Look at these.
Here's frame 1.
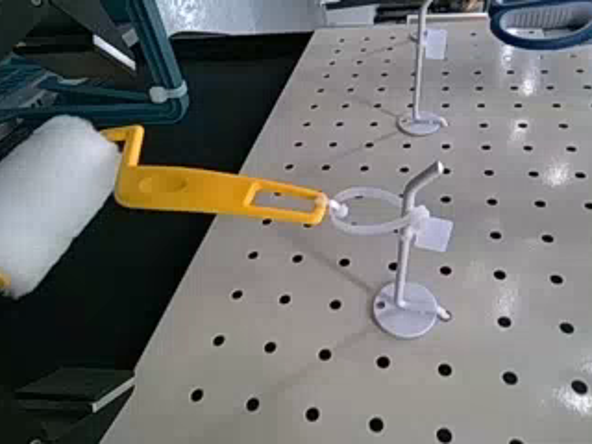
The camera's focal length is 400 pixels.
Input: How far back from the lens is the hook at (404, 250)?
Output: I'd estimate 16.5 centimetres.
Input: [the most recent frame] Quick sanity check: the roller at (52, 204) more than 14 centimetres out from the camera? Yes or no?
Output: yes
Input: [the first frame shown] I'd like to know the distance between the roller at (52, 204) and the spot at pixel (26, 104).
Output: Estimated: 12.5 centimetres.
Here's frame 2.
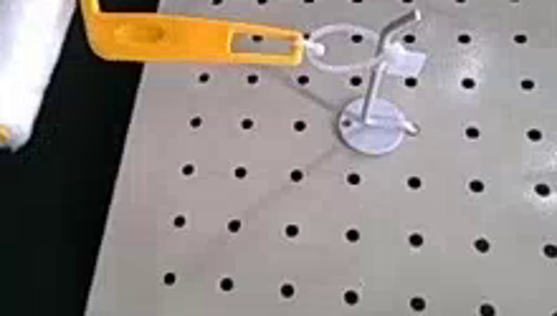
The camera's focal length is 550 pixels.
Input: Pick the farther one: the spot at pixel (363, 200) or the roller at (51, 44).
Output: The spot at pixel (363, 200) is deeper.
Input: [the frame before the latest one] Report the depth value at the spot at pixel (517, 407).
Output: Close to 16.3 centimetres.
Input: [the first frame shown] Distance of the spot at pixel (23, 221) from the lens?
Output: Depth: 17.5 centimetres.
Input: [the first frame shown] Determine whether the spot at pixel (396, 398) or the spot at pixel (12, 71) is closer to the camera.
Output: The spot at pixel (396, 398) is closest.
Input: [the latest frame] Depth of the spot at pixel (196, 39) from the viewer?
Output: 22.3 centimetres.
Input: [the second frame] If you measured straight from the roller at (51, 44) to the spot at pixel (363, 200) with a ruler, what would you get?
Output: The distance is about 16.8 centimetres.
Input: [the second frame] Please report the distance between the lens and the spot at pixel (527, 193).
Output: It's 27.4 centimetres away.
